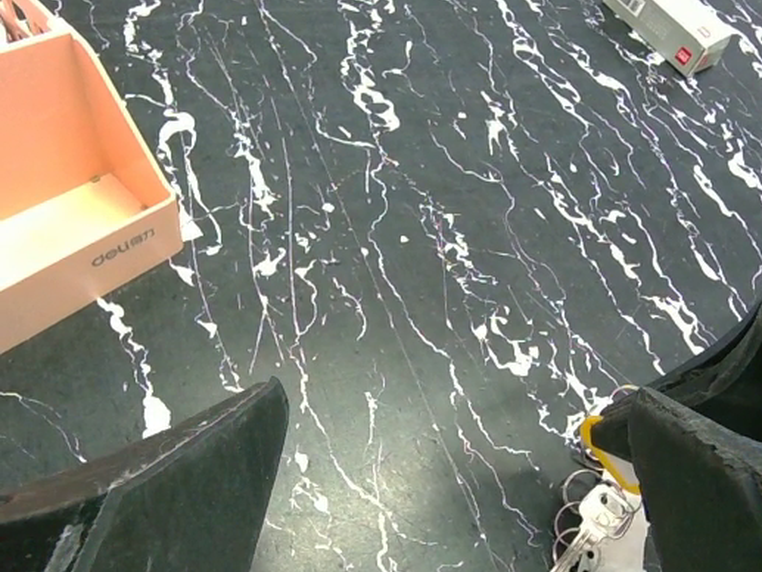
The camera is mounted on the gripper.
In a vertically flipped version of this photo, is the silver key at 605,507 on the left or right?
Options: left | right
right
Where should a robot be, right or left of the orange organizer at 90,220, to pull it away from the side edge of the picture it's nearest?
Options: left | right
right
